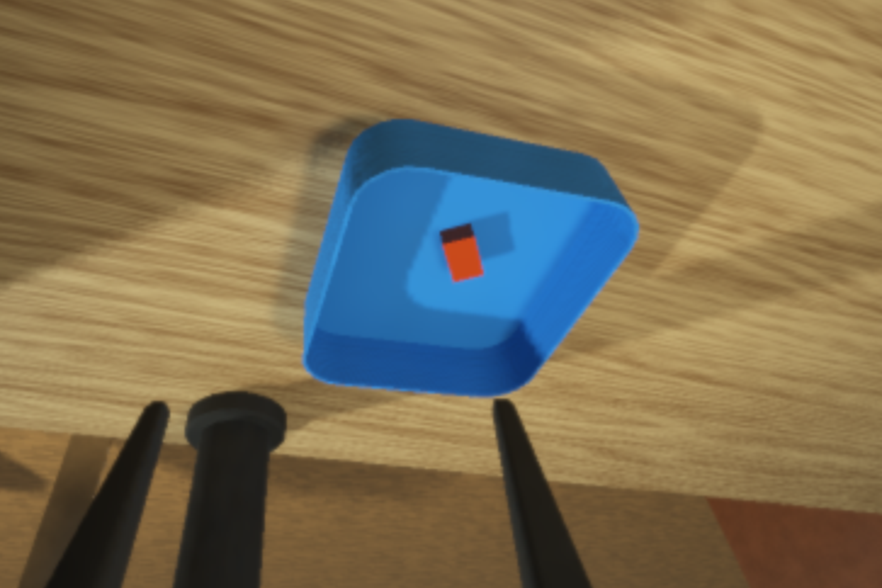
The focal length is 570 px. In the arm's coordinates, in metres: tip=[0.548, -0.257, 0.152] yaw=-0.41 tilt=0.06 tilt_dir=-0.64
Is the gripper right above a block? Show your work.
Block: pixel (462, 253)
Where the gripper would land: (326, 12)
Error right in the image ≈ 0.081 m
Error up in the image ≈ -0.161 m
Image right, in the arm's axes = (cos(yaw), sin(yaw)) = (cos(-0.41), sin(-0.41)) = (0.917, -0.399)
Image up, in the arm's axes = (-sin(yaw), cos(yaw)) = (0.399, 0.917)
Move = error right × image right + error up × image up = 0.081 × (0.917, -0.399) + (-0.161) × (0.399, 0.917) = (0.010, -0.180) m
Target = tip + move = (0.548, -0.257) + (0.010, -0.180) = (0.558, -0.437) m
Distance to move = √(0.010² + (-0.180)²) = 0.180 m
Lined up (within 0.02 m)? 0.180 ≥ 0.02, so no
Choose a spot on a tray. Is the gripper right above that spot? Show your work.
Tray: pixel (406, 275)
Where the gripper would land: (326, 12)
Error right in the image ≈ 0.045 m
Error up in the image ≈ -0.194 m
Image right, in the arm's axes = (cos(yaw), sin(yaw)) = (cos(-0.41), sin(-0.41)) = (0.917, -0.399)
Image up, in the arm's axes = (-sin(yaw), cos(yaw)) = (0.399, 0.917)
Move = error right × image right + error up × image up = 0.045 × (0.917, -0.399) + (-0.194) × (0.399, 0.917) = (-0.036, -0.196) m
Target = tip + move = (0.548, -0.257) + (-0.036, -0.196) = (0.512, -0.453) m
Distance to move = √((-0.036)² + (-0.196)²) = 0.199 m
Lined up (within 0.02 m)? 0.199 ≥ 0.02, so no
